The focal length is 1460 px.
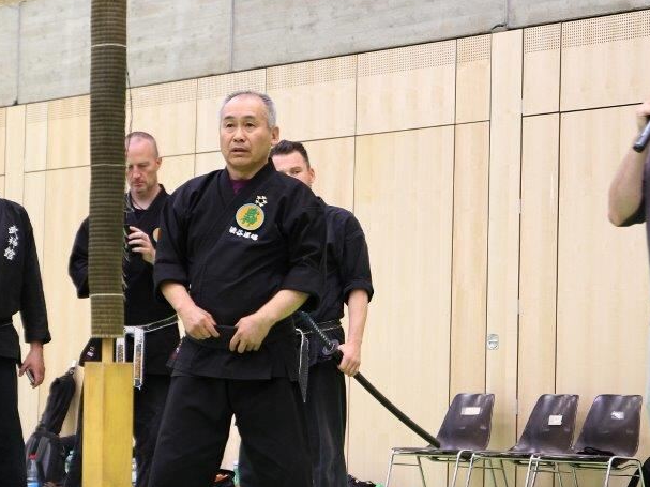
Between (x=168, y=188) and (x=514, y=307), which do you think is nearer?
(x=514, y=307)

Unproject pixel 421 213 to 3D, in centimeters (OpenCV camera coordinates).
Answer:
(69, -21, 1055)

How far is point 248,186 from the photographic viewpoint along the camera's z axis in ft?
16.3

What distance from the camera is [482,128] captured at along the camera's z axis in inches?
405

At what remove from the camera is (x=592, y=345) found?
962 centimetres

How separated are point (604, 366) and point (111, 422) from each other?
7.05 metres

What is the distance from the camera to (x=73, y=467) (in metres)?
6.48

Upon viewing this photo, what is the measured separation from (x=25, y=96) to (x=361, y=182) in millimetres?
3903

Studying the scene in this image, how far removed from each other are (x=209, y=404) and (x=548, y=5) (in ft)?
19.5

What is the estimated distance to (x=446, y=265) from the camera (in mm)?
10384

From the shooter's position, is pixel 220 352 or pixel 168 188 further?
pixel 168 188

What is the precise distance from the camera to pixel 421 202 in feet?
34.6

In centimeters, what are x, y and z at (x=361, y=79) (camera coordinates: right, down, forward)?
(27, -122, 1096)

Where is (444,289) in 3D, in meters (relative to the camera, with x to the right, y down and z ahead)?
(0.84, 0.33, 10.37)

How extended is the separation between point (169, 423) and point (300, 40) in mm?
6891

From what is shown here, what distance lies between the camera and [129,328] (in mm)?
6510

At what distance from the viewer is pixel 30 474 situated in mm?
12015

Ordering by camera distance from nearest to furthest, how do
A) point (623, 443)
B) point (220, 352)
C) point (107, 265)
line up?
point (107, 265) → point (220, 352) → point (623, 443)

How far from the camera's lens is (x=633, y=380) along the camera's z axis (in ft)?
30.8

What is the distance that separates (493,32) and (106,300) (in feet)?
25.3

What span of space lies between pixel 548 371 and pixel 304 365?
4824mm

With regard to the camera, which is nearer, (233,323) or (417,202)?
(233,323)

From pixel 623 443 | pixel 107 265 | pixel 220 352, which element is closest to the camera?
pixel 107 265
